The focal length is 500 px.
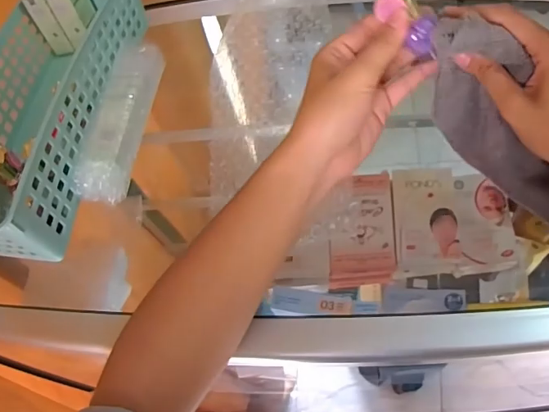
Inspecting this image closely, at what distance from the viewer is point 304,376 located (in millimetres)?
1322

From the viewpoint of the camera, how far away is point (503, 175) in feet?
1.020

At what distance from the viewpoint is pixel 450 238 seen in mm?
519

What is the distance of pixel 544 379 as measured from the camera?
1.125 m

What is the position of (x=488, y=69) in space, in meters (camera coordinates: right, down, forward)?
(0.132, -0.087, 0.286)

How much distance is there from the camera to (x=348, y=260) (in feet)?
1.744

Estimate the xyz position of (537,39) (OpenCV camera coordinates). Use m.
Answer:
(0.153, -0.101, 0.258)

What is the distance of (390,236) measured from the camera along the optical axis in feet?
1.755

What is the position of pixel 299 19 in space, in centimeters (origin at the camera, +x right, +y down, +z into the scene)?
(1.9, -17.6, 45.4)

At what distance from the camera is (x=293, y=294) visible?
393 millimetres

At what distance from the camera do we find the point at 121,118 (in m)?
0.400

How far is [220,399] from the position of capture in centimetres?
112.3
